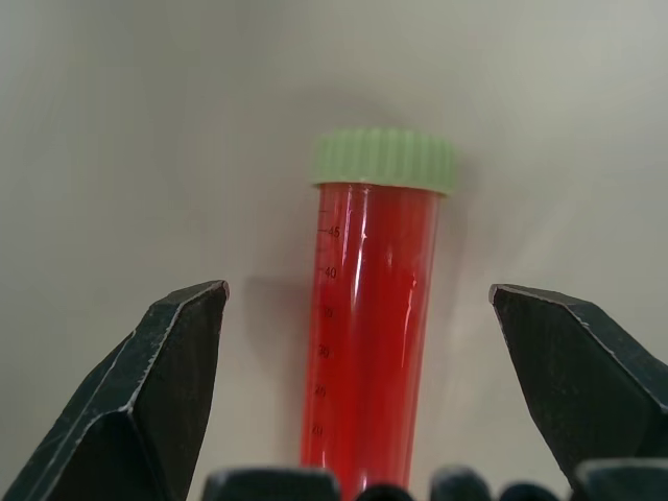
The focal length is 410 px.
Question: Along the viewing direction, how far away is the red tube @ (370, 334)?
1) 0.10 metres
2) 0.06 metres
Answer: 1

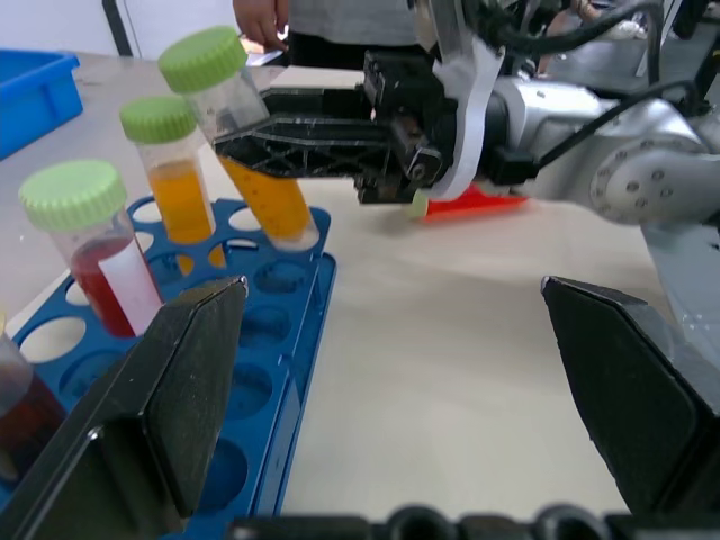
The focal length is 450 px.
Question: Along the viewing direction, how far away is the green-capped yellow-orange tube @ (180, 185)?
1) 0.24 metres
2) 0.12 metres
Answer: 1

